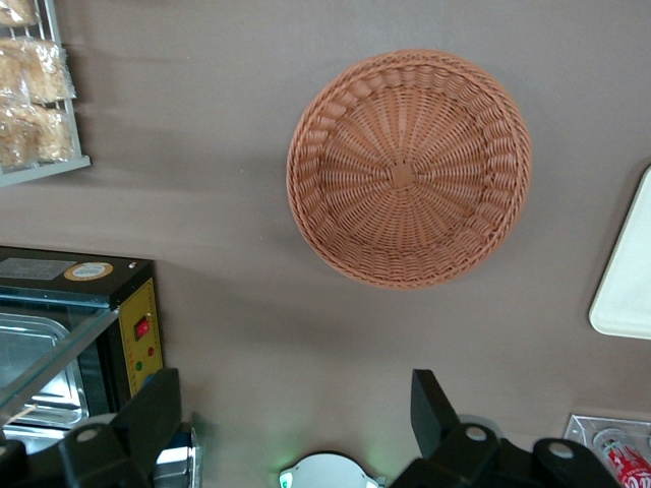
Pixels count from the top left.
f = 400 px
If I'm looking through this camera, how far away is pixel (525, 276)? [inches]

About 22.6 inches.

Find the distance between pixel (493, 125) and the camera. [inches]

About 18.6 inches.

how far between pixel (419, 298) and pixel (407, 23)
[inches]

About 14.6 inches.

